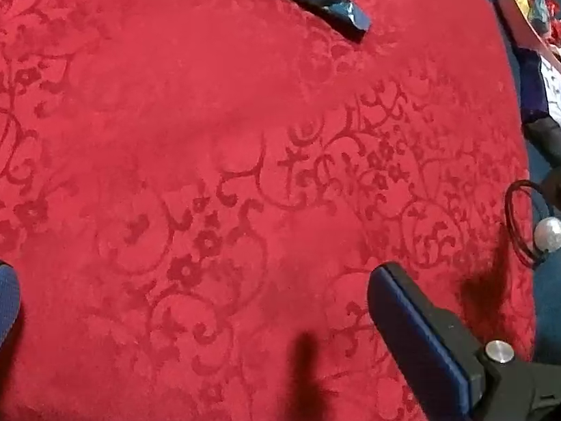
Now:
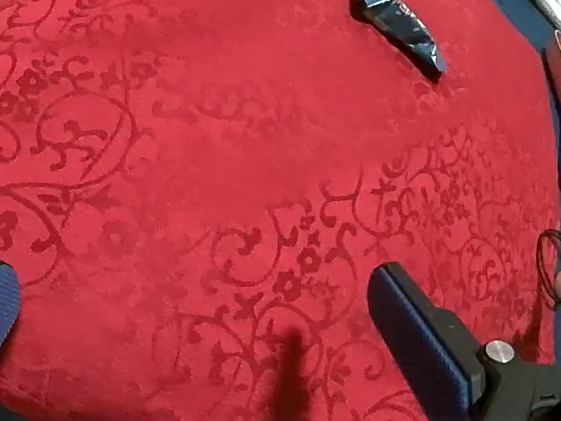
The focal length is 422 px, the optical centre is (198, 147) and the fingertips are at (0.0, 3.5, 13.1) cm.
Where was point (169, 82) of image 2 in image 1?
[53, 82]
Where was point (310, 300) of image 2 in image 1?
[213, 284]
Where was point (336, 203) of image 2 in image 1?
[236, 180]
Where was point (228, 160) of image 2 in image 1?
[112, 149]
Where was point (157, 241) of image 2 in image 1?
[39, 236]
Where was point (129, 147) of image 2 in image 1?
[14, 151]
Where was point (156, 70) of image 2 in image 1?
[40, 72]
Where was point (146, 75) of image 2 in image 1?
[30, 79]
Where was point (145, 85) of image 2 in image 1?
[29, 89]
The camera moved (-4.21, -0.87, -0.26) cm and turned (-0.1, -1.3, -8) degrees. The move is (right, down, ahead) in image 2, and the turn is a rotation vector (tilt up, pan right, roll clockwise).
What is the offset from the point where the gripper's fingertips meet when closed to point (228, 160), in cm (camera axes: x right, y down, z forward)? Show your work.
In image 1: (112, 149)
Lens distortion: small
With the camera's turn undone = (112, 149) rotated by (0.1, 1.3, 8) degrees = (123, 137)
Disparity in x = 123 - 228 = -105 px
Pixels from centre = 123 - 198 = -75 px
Depth = (focal length × move right - pixels from centre × move ahead) / disparity = (422 × (-4.21) - (-75) × (-0.26)) / (-105) = (-1776.62 - 19.5) / (-105) = -1796.12 / (-105) = 17.1 cm
Right of the camera = (x - centre x) × depth / focal length = (228 - 198) × 17.1 / 422 = 1.2 cm
Down from the camera = (y - centre y) × depth / focal length = (160 - 147) × 17.1 / 422 = 0.5 cm
From the fingertips = (right, down, depth) - fingertips = (1.2, 0.5, 17.1) - (0.0, 3.5, 13.1) = (1.2, -3.0, 4.0) cm
If I closed now, would that point be between the fingertips? no
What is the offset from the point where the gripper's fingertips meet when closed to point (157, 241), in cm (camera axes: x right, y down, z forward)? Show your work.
In image 1: (39, 236)
Lens distortion: too large to triangulate
Estimated depth ≈ 14.4 cm
Right of the camera = (x - centre x) × depth / focal length = (157 - 198) × 14.4 / 422 = -1.4 cm
Down from the camera = (y - centre y) × depth / focal length = (241 - 147) × 14.4 / 422 = 3.2 cm
From the fingertips = (right, down, depth) - fingertips = (-1.4, 3.2, 14.4) - (0.0, 3.5, 13.1) = (-1.4, -0.3, 1.3) cm
If I closed now, would that point be between the fingertips? maybe
